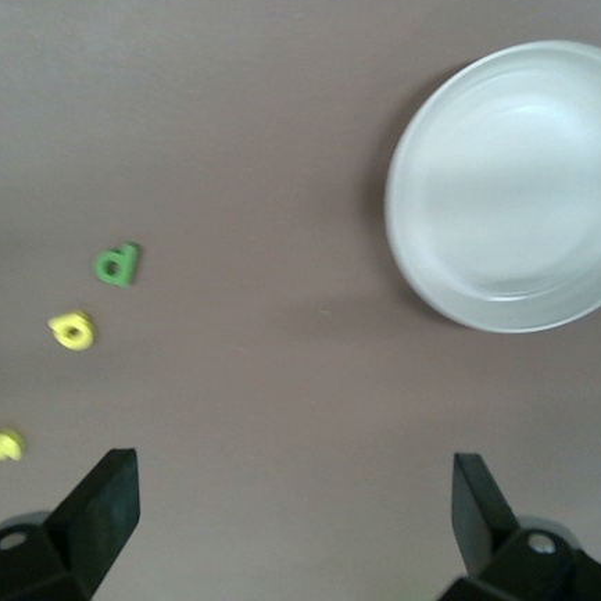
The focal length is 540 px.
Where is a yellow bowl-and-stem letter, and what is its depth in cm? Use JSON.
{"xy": [71, 331], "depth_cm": 39.6}
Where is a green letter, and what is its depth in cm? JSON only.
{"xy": [117, 264], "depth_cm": 38.5}
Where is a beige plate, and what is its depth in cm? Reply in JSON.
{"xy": [533, 185], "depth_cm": 37.8}
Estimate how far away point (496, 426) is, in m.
0.445
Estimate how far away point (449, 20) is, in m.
0.345
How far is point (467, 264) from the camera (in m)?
0.393
